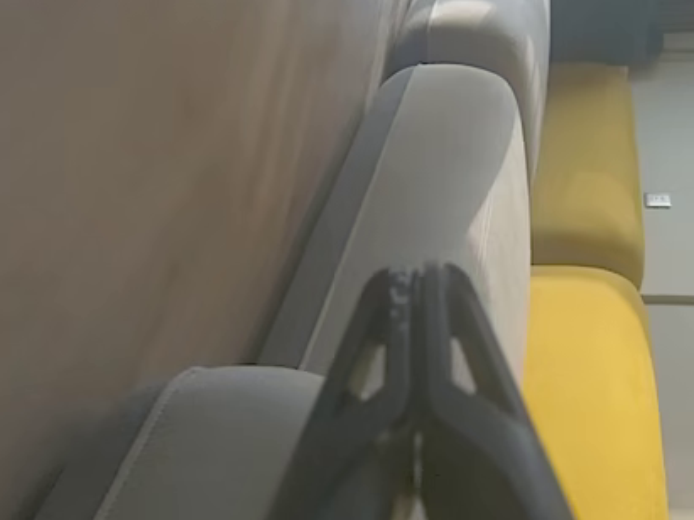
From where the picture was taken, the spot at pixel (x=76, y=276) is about 0.85 metres away.
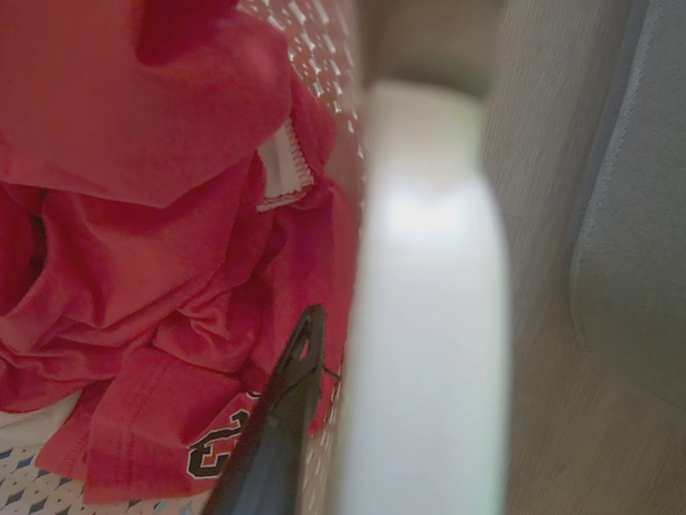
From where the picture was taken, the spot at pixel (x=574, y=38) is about 0.35 metres away.
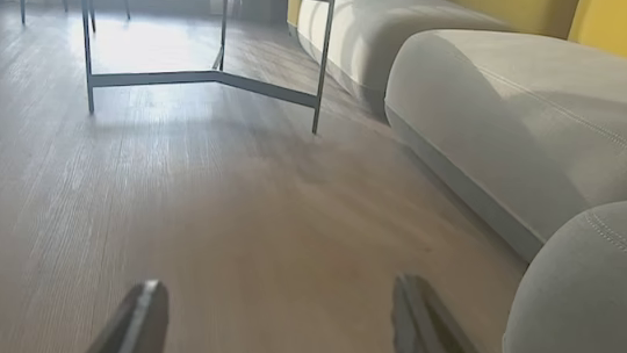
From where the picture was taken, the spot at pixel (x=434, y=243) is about 1.23 metres away.
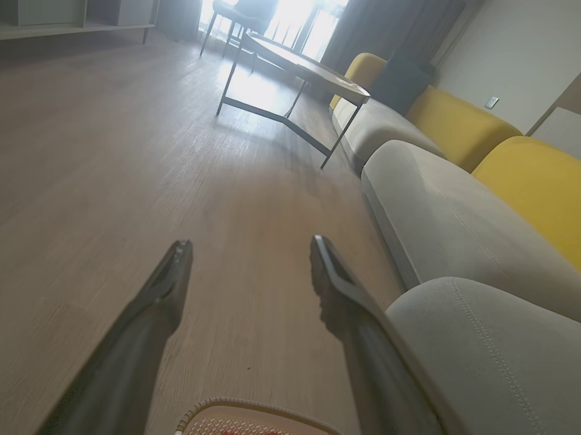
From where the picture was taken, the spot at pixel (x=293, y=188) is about 1.39 metres away.
